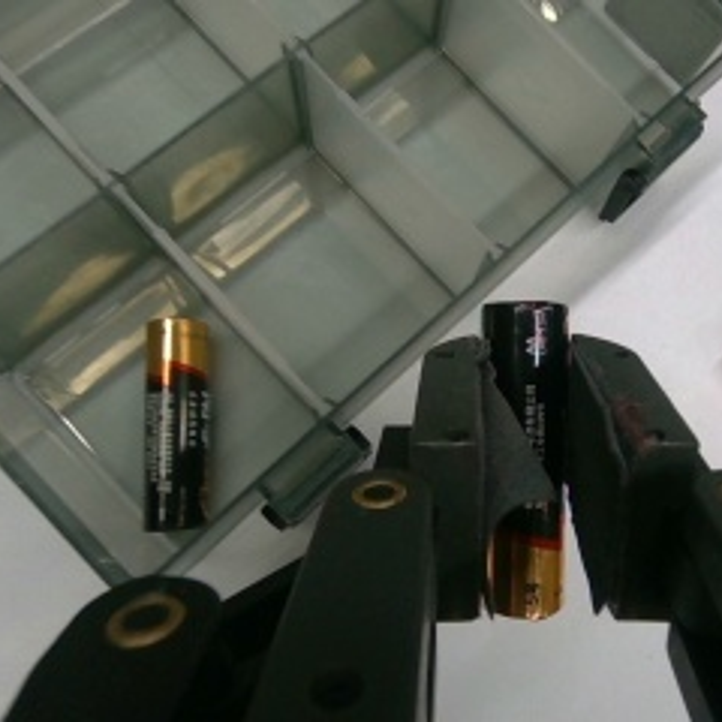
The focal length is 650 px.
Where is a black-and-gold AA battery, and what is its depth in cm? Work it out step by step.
Location: (178, 398)
Edges: (177, 320), (177, 527)
Span in pixels = 527 - 320 = 207 px
Real span: about 4.8 cm
Distance = focal length * real span / span in pixels = 650 * 4.8 / 207 = 15.1 cm
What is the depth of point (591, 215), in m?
0.187
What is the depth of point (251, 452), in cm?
16.1
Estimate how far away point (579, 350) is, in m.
0.091
